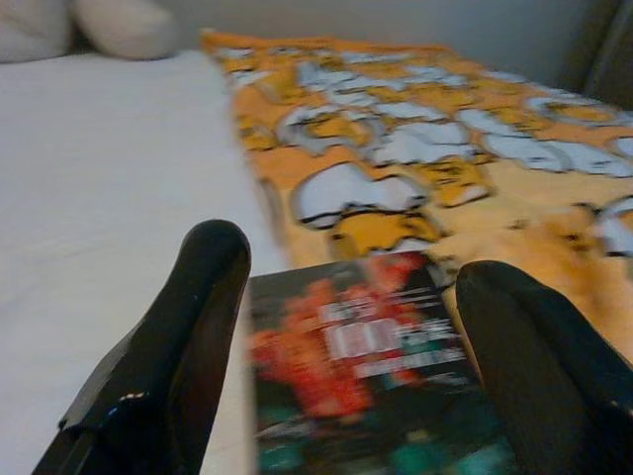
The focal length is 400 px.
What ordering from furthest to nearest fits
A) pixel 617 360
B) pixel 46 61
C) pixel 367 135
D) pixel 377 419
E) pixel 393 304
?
pixel 46 61
pixel 367 135
pixel 393 304
pixel 377 419
pixel 617 360

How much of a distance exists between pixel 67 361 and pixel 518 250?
33.3 cm

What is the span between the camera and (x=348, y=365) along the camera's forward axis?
24.9 centimetres

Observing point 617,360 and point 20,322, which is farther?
point 20,322

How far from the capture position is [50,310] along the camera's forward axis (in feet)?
0.955

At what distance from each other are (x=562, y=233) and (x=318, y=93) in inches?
21.65

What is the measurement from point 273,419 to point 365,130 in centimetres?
47.5

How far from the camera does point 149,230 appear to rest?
382mm

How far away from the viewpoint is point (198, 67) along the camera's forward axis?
0.895 metres

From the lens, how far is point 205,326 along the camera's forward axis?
2.81 inches

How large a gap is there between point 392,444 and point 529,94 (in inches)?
35.58

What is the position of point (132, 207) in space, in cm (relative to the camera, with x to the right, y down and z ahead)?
(-19.2, -3.2, 41.3)

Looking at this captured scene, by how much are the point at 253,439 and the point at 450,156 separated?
455 mm

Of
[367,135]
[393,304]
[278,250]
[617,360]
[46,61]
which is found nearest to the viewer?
[617,360]

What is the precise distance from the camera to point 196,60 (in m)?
0.940

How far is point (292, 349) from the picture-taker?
259mm

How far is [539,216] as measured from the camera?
348 millimetres

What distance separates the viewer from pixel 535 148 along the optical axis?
0.606 metres

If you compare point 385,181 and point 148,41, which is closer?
point 385,181

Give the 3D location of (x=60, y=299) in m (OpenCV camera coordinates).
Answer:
(-0.193, 0.045, 0.301)

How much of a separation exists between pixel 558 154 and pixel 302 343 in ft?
1.718

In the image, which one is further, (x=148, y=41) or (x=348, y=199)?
(x=148, y=41)

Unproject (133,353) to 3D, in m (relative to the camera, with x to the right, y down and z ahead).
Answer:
(-0.029, 0.018, 0.062)
